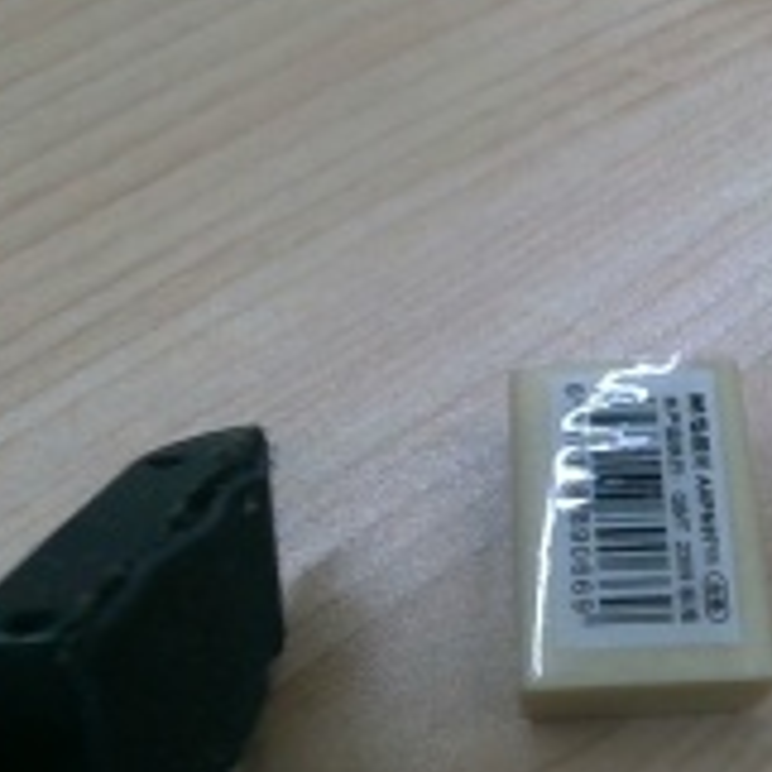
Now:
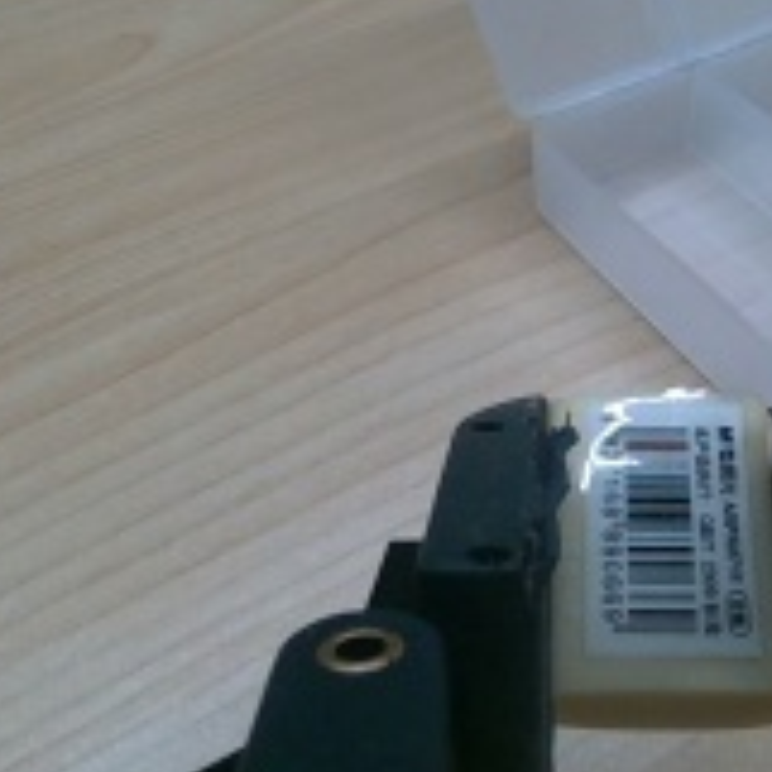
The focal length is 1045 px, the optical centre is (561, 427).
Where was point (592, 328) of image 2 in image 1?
out of view
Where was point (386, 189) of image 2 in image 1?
out of view
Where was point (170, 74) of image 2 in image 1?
out of view
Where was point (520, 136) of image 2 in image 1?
out of view
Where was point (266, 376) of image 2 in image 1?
out of view
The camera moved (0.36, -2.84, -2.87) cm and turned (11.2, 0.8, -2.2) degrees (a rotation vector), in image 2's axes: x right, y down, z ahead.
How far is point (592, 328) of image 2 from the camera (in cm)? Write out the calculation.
Same point in image 1: out of view, so can't triangulate
Depth: about 19.7 cm
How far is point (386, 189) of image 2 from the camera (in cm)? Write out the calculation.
Same point in image 1: out of view, so can't triangulate
Depth: about 22.0 cm
